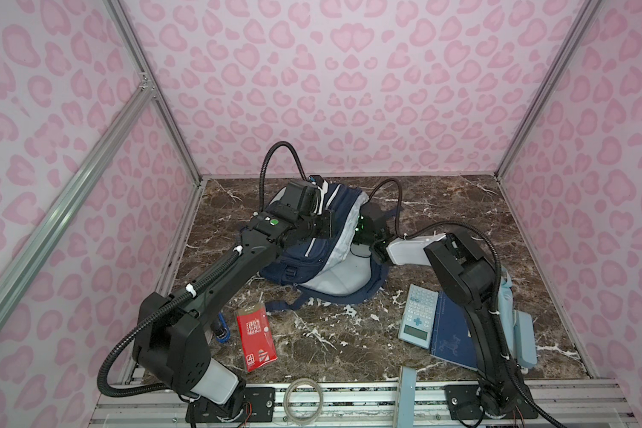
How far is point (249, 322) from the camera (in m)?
0.875
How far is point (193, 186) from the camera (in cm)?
126.6
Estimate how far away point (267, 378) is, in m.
0.788
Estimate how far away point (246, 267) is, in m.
0.521
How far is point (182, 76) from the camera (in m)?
0.960
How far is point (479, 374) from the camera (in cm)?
67.3
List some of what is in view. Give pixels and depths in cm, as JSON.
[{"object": "blue book near calculator", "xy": [452, 340], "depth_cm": 83.4}, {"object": "coiled white cable", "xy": [299, 380], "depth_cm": 76.5}, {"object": "grey-blue bar on rail", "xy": [407, 396], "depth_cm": 75.1}]
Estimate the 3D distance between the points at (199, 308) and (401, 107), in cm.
87.3
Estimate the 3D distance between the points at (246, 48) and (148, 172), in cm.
47.8
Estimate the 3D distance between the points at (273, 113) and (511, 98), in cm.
77.4
